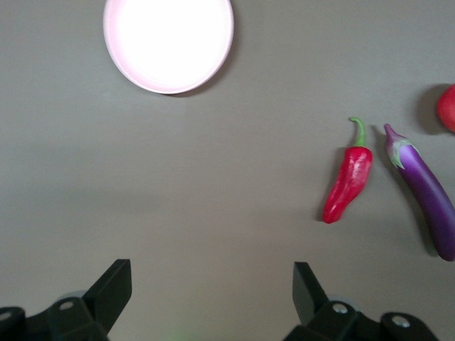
To push the purple eggplant aside, should the gripper travel along the right or left part of the frame?
A. right B. left
A
Camera's view: is leftward or rightward the way to push the purple eggplant so it ends up touching the red chili pepper near column 348, row 181?
A. leftward B. rightward
A
